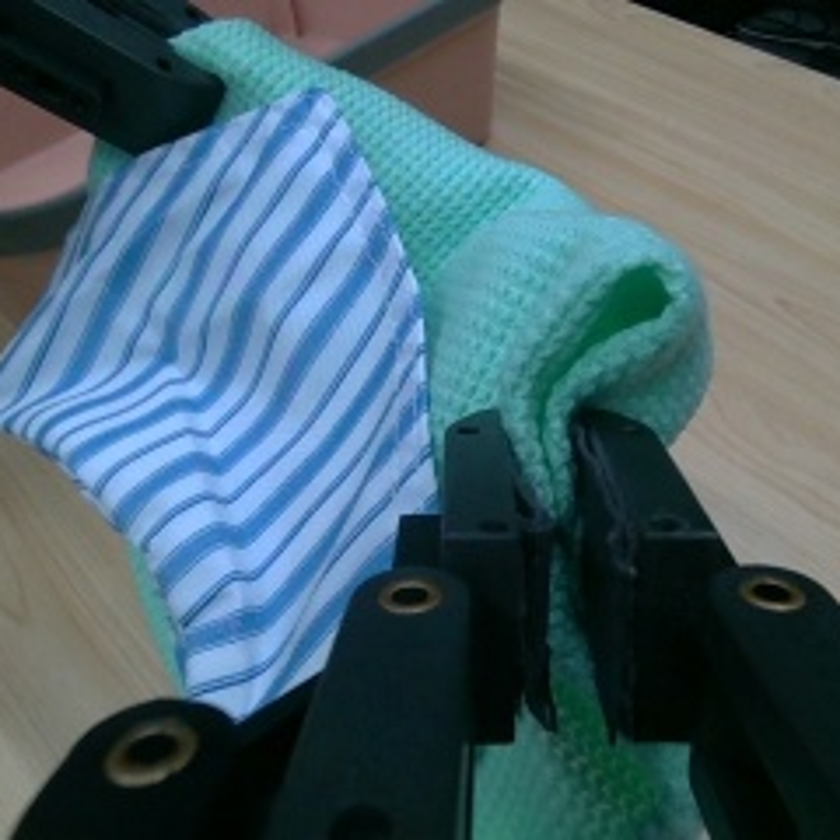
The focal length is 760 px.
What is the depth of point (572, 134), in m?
0.40
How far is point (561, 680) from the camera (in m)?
0.09
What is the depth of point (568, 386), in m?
0.10
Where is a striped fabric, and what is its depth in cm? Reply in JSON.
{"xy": [208, 376], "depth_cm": 14.3}
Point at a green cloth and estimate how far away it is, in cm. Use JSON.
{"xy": [565, 306], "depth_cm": 9.7}
